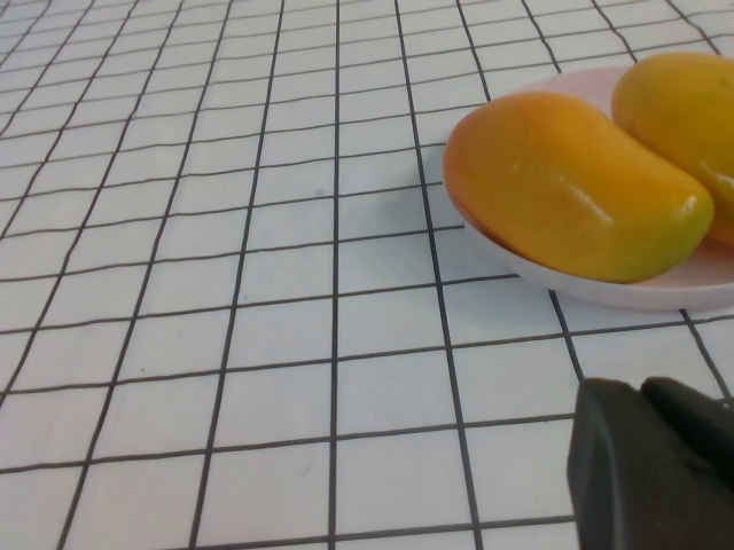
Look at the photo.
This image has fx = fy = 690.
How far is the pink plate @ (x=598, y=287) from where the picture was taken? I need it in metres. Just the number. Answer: 0.281
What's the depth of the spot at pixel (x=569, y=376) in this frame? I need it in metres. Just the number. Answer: 0.276
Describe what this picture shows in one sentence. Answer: Two yellow-orange mangoes sit on a pale pink plate on a white surface with a black grid, with part of a dark gripper visible at the lower right.
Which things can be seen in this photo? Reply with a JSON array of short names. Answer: ["yellow-orange mango", "yellow-orange mango", "pale pink plate", "white surface with black grid lines", "dark gripper part"]
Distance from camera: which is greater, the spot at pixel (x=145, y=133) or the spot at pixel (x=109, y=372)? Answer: spot at pixel (x=145, y=133)
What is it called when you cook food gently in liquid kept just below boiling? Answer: Simmering
